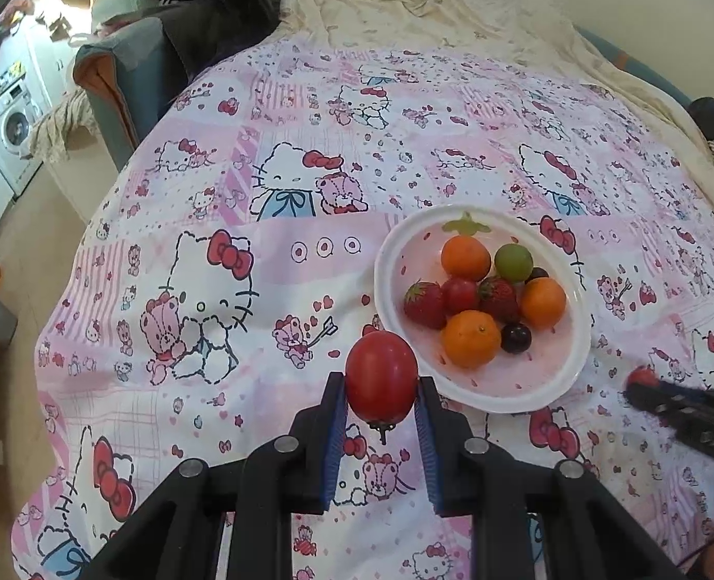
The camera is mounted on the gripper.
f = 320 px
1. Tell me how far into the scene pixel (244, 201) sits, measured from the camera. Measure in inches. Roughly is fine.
Close to 11 in.
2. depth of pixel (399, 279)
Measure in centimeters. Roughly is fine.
26 cm from the camera.
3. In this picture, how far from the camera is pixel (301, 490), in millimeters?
That's 63 mm.
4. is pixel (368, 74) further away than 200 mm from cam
Yes.
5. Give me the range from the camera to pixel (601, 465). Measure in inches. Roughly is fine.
Roughly 7 in.
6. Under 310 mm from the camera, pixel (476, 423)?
Yes.
